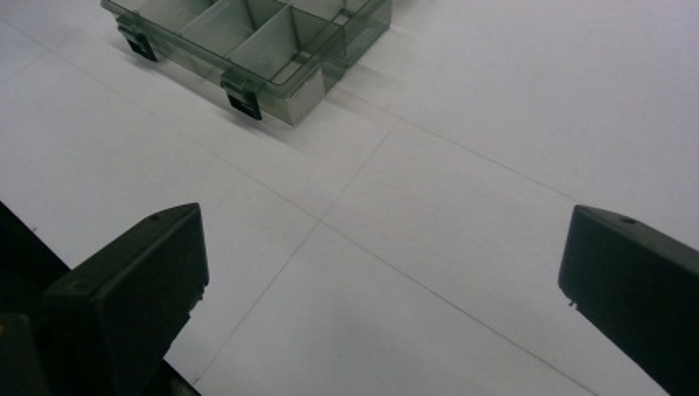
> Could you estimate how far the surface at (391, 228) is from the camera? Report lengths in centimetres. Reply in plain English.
Looking through the camera, the surface at (391, 228) is about 21.2 cm away.
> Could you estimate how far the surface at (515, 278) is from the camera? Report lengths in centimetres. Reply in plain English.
Looking through the camera, the surface at (515, 278) is about 19.3 cm away.
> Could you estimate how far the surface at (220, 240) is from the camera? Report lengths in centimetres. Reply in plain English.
Looking through the camera, the surface at (220, 240) is about 21.8 cm away.
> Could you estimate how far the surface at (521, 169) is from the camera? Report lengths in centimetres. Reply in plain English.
Looking through the camera, the surface at (521, 169) is about 22.3 cm away.
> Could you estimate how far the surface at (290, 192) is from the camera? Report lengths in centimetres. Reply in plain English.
Looking through the camera, the surface at (290, 192) is about 22.9 cm away.
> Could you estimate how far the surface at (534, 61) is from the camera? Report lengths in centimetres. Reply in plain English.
Looking through the camera, the surface at (534, 61) is about 26.4 cm away.
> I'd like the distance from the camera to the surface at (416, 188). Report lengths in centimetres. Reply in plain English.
Along the camera's viewing axis, the surface at (416, 188) is 22.3 cm out.
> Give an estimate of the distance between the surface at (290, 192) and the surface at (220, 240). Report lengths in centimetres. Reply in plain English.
A straight line from the surface at (290, 192) to the surface at (220, 240) would be 5.2 cm long.
